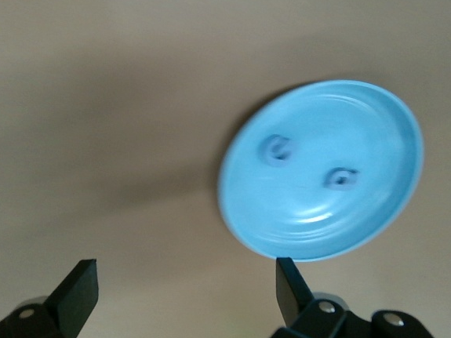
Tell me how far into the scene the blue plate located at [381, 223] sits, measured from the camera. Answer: 32.2 centimeters.
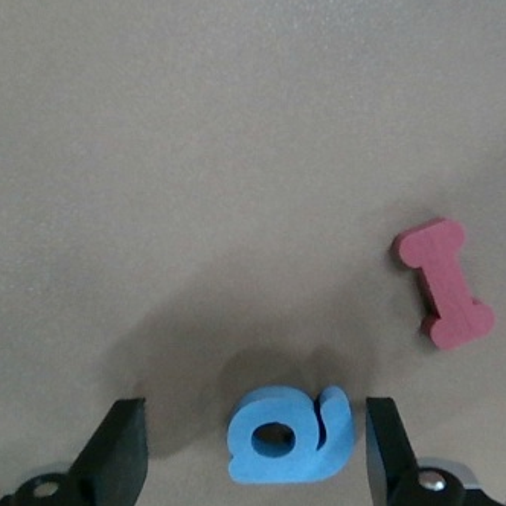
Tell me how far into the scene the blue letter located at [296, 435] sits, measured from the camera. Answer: 15.0 centimeters.
